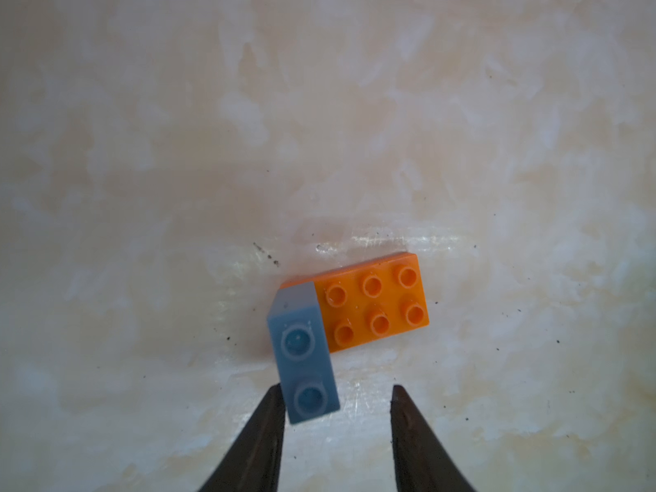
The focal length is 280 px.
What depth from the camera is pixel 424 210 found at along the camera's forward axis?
0.133 meters

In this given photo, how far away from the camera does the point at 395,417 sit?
8.6 cm

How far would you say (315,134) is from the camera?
12.6 centimetres

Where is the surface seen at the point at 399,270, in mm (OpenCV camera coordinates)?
(31, 10, 119)

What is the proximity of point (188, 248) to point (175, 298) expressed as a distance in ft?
0.071

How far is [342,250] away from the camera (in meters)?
0.130

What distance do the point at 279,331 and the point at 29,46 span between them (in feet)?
0.493

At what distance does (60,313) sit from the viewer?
0.121m

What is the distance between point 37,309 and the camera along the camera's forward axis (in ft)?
0.393

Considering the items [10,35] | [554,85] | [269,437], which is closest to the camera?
[269,437]

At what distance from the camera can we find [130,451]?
12.6 centimetres

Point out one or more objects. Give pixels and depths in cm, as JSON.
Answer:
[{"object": "light blue lego brick", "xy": [302, 353], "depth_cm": 7.8}, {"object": "flat orange lego plate", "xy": [375, 303], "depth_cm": 12.3}]

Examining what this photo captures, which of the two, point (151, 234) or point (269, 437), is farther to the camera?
point (151, 234)

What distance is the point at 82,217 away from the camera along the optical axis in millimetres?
120

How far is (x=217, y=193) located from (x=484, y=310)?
0.140 meters

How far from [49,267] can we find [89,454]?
78 millimetres

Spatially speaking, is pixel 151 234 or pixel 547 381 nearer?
pixel 151 234

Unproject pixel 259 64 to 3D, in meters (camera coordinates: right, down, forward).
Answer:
(-0.030, -0.076, 0.123)
